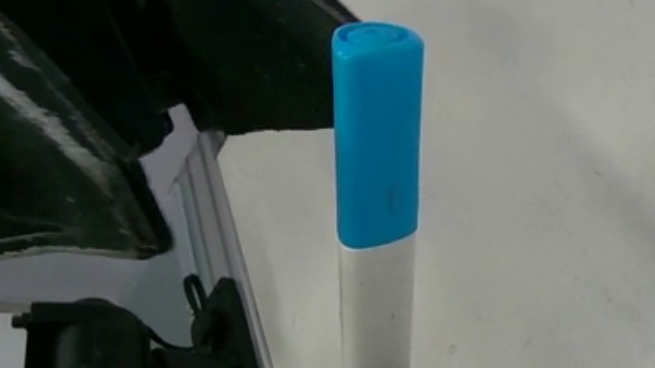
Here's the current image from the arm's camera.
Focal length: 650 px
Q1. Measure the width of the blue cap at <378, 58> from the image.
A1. 1.1 cm

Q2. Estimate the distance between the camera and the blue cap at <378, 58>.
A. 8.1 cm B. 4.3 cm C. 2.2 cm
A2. A

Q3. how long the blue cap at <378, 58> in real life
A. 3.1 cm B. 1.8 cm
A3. A

